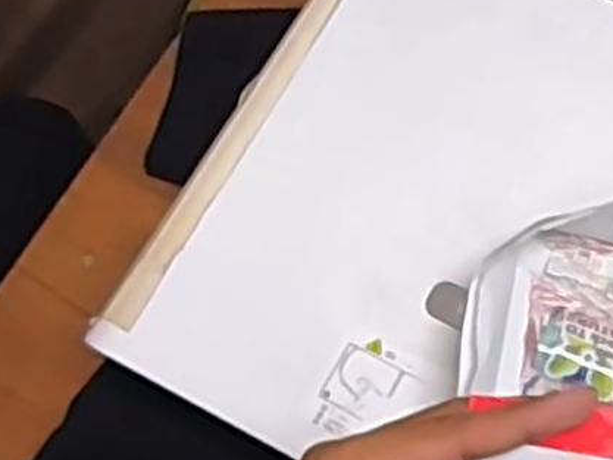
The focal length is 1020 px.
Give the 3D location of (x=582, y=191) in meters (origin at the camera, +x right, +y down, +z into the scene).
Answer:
(0.172, -0.024, 0.618)

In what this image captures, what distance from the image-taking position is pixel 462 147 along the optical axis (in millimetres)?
634

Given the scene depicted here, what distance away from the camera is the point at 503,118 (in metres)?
0.639

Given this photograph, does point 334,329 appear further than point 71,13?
No

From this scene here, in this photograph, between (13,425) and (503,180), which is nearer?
(503,180)

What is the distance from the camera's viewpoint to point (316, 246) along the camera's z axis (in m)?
0.629

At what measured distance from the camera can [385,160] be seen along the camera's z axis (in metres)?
0.638

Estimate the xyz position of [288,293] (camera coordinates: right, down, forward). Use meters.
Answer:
(-0.010, 0.038, 0.624)

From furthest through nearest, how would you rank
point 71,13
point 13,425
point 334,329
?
point 71,13
point 13,425
point 334,329

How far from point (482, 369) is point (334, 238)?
137 millimetres

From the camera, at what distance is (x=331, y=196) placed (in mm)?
636

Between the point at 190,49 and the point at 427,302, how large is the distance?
14.51 inches

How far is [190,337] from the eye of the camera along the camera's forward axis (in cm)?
62.6

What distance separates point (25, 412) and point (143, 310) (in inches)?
8.26

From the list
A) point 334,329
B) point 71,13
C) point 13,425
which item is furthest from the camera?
point 71,13

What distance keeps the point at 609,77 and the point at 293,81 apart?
0.207m

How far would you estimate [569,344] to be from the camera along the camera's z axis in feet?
1.858

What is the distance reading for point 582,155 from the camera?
0.627 m

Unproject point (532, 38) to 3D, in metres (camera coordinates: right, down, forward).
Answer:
(0.149, -0.127, 0.656)

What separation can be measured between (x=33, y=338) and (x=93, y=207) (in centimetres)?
11.3

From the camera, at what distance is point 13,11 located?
1973mm

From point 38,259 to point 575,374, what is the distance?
458 millimetres
